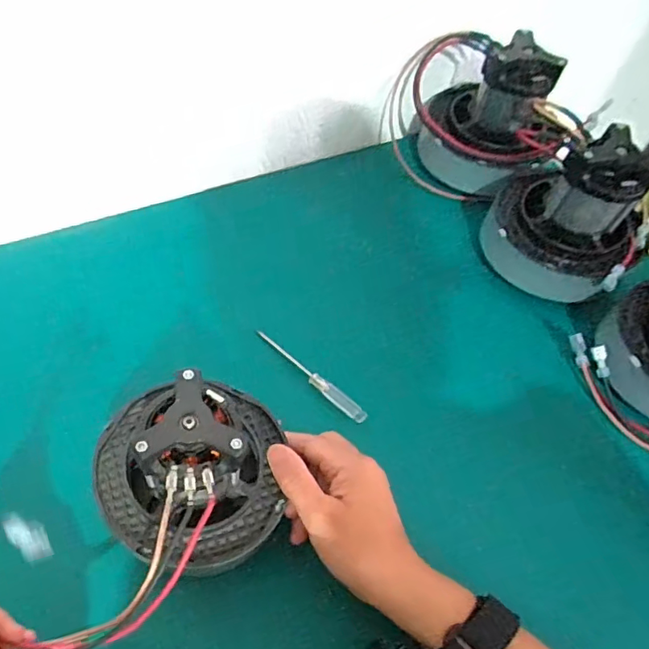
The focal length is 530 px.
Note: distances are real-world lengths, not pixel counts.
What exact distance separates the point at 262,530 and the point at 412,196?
38.6 centimetres

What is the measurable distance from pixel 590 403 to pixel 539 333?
0.230 ft

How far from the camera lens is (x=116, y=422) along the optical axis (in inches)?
13.19

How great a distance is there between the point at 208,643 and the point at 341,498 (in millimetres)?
128

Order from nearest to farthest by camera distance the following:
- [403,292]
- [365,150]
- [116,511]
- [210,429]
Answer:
1. [210,429]
2. [116,511]
3. [403,292]
4. [365,150]

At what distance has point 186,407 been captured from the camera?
28.0 cm

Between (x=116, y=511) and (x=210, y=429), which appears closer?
(x=210, y=429)

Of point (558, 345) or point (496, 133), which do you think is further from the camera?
point (496, 133)

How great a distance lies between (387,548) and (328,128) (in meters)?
0.431

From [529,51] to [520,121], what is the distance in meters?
0.054

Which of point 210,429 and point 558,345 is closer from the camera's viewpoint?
point 210,429

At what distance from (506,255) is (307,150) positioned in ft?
0.723

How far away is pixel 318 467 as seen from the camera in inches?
13.57

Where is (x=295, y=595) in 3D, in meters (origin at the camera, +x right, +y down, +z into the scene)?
(-0.018, 0.174, 0.315)

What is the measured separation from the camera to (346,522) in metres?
0.304

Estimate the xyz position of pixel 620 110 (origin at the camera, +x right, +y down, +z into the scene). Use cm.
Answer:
(39.1, -27.6, 88.6)

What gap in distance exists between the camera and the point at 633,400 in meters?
0.458

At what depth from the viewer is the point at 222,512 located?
0.312 m

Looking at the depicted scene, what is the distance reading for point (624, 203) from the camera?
492mm

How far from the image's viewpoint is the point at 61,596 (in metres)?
0.293

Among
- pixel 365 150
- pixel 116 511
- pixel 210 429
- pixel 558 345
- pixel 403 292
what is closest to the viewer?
pixel 210 429

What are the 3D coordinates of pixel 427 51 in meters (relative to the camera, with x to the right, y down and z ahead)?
(0.086, -0.245, 0.578)

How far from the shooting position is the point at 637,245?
514 mm
